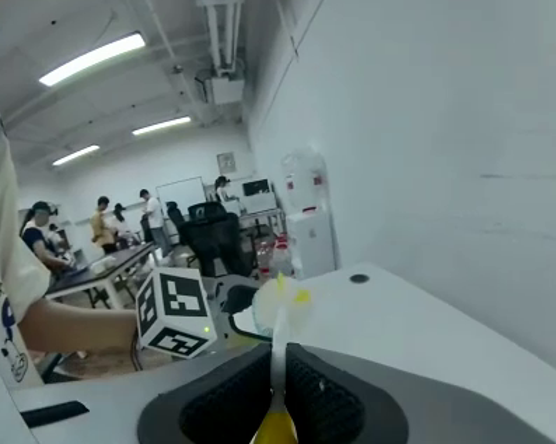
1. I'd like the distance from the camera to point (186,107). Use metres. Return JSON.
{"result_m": 4.03}
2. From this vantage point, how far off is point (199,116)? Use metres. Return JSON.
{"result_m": 4.12}
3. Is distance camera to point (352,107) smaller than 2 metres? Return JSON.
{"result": true}
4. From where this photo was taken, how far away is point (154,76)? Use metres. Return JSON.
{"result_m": 2.85}
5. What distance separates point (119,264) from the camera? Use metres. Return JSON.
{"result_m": 1.57}
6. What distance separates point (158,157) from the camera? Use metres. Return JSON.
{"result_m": 4.63}
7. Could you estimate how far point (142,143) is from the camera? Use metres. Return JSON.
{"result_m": 4.49}
